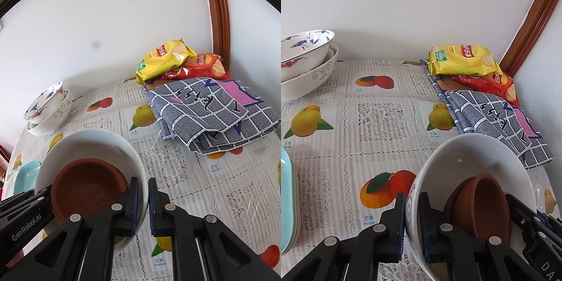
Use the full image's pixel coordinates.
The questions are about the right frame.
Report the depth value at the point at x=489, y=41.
Roughly 17.6 inches.
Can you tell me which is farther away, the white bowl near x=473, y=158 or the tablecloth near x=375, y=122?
The tablecloth.
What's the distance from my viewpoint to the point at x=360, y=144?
Roughly 8.8 inches.
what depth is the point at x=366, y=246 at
Roughly 2.2 inches.
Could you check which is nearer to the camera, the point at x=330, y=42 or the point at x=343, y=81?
The point at x=330, y=42.
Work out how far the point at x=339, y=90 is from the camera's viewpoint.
Roughly 10.8 inches.
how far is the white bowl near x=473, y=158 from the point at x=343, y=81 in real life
Roughly 12.0 inches.
